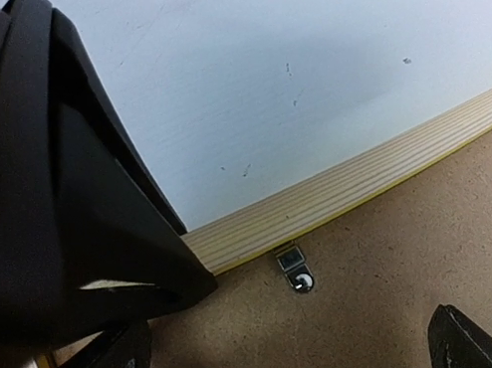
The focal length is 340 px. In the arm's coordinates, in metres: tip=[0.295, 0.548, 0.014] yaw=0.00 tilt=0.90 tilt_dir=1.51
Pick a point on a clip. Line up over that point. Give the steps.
Clip: pixel (298, 271)
Spot straight below the gripper: (285, 331)
Offset right in the picture ≈ 0.005 m
Offset up in the picture ≈ 0.021 m
Picture right, in the arm's axes = (cos(yaw), sin(yaw)) = (cos(0.00), sin(0.00)) = (1.000, 0.000)
Picture up, in the arm's axes = (-sin(yaw), cos(yaw)) = (0.000, 1.000)
Move = offset right × picture right + offset up × picture up = 0.005 × (1.000, 0.000) + 0.021 × (0.000, 1.000) = (0.005, 0.021) m
New position = tip + move = (0.295, 0.548) + (0.005, 0.021) = (0.300, 0.569) m
Distance to move = √(0.005² + 0.021²) = 0.022 m
Lined up already (within 0.02 m)? 0.022 ≥ 0.02, so no
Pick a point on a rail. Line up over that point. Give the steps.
Rail: pixel (396, 164)
Spot straight below the gripper: (285, 331)
Offset right in the picture ≈ 0.045 m
Offset up in the picture ≈ 0.062 m
Picture right, in the arm's axes = (cos(yaw), sin(yaw)) = (cos(0.00), sin(0.00)) = (1.000, 0.000)
Picture up, in the arm's axes = (-sin(yaw), cos(yaw)) = (0.000, 1.000)
Move = offset right × picture right + offset up × picture up = 0.045 × (1.000, 0.000) + 0.062 × (0.000, 1.000) = (0.045, 0.062) m
New position = tip + move = (0.295, 0.548) + (0.045, 0.062) = (0.340, 0.610) m
Distance to move = √(0.045² + 0.062²) = 0.077 m
Lined up already (within 0.02 m)? 0.077 ≥ 0.02, so no
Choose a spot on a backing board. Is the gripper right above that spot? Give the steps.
Backing board: pixel (477, 239)
Spot straight below the gripper: (285, 331)
Offset right in the picture ≈ 0.079 m
Offset up in the picture ≈ 0.029 m
Picture right, in the arm's axes = (cos(yaw), sin(yaw)) = (cos(0.00), sin(0.00)) = (1.000, 0.000)
Picture up, in the arm's axes = (-sin(yaw), cos(yaw)) = (0.000, 1.000)
Move = offset right × picture right + offset up × picture up = 0.079 × (1.000, 0.000) + 0.029 × (0.000, 1.000) = (0.079, 0.029) m
New position = tip + move = (0.295, 0.548) + (0.079, 0.029) = (0.374, 0.577) m
Distance to move = √(0.079² + 0.029²) = 0.084 m
Lined up (within 0.02 m)? 0.084 ≥ 0.02, so no
